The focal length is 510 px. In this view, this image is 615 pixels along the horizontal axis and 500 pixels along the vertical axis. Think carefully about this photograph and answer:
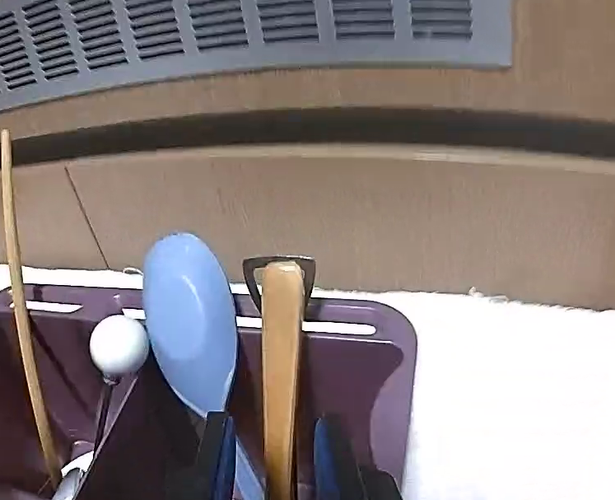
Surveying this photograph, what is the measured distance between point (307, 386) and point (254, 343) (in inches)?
0.93

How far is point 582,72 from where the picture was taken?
0.217 meters

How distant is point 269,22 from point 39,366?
0.202m

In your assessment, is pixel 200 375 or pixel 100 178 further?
pixel 100 178

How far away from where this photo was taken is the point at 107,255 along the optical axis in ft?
1.239

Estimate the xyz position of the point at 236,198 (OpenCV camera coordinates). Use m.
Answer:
(-0.044, -0.033, 0.318)

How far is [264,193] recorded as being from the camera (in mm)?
311

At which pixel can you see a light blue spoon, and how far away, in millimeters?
(192,324), 161 millimeters

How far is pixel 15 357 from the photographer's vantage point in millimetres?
205

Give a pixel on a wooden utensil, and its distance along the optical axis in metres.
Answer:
(279, 399), 0.147 metres

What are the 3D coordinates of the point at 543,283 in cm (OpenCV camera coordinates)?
(15.1, 1.9, 29.8)

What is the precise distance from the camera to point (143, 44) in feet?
0.857

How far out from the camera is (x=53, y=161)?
0.342 metres

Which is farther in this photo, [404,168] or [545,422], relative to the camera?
[404,168]

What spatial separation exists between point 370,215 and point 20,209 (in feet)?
0.930

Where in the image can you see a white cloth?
[538, 399]

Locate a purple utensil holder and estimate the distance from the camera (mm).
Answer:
(357,349), 158 mm

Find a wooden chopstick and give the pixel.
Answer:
[20, 316]

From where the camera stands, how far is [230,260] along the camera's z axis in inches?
13.83

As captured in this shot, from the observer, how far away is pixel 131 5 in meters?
0.247

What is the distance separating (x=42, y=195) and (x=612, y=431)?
16.35 inches

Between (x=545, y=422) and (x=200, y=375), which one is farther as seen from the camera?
(x=545, y=422)
